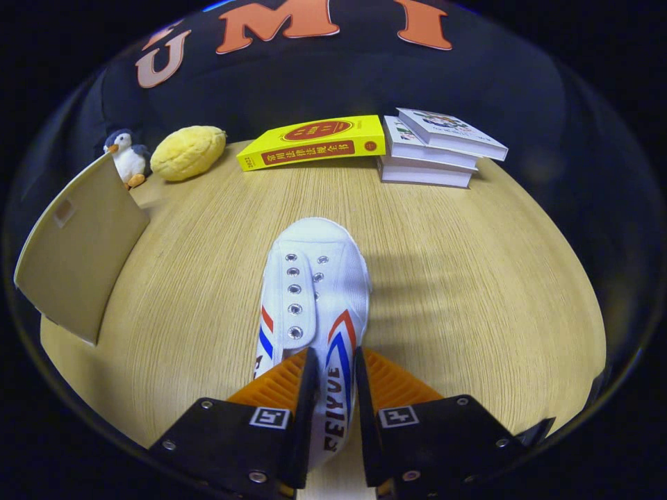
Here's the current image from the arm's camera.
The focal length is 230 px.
(1) Which of these two is further from the camera: the surface at (x=261, y=196), the surface at (x=401, y=297)? Answer in a sentence.
Solution: Measured from the camera, the farther of the surface at (x=261, y=196) and the surface at (x=401, y=297) is the surface at (x=261, y=196).
(2) Guess how far the yellow plush seen at (x=187, y=151) is from the lens. Answer in a sentence.
Solution: The image puts the yellow plush seen at (x=187, y=151) at a depth of 33.9 cm.
(3) Estimate the true distance between the yellow plush seen at (x=187, y=151) and the yellow book seen at (x=314, y=142). Answer in a sentence.
Solution: As the crow flies, the yellow plush seen at (x=187, y=151) to the yellow book seen at (x=314, y=142) is 25.3 cm.
(4) What distance separates the surface at (x=368, y=196) from the camera? Answer in a sentence.
Solution: The range from the camera to the surface at (x=368, y=196) is 30.8 cm.
(5) Could you estimate how far the yellow book seen at (x=314, y=142) is from the camera? Answer in a sentence.
Solution: The estimated depth of the yellow book seen at (x=314, y=142) from the camera is 33.8 cm.
(6) Can you tell how far the surface at (x=228, y=131) is from the camera? Answer in a sentence.
Solution: The camera sees the surface at (x=228, y=131) at a depth of 58.9 cm.
